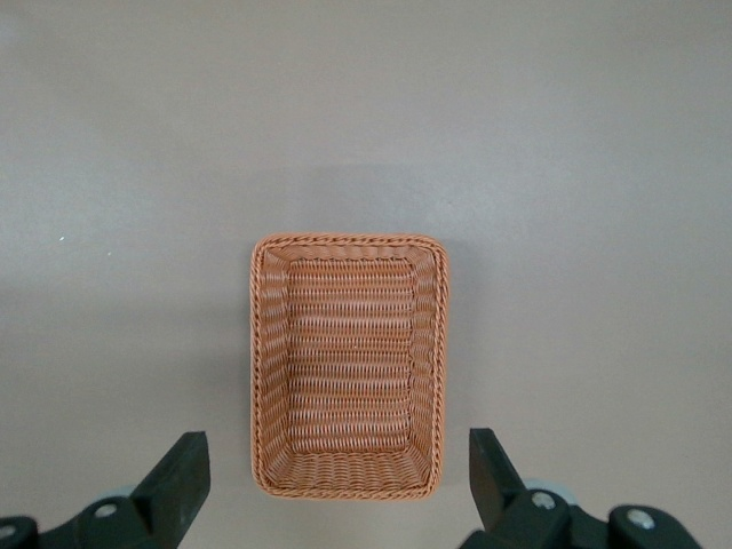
(1) Give the along-axis distance from the fingertip plane to the basket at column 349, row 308. Spell it out.
Solution: forty-four centimetres
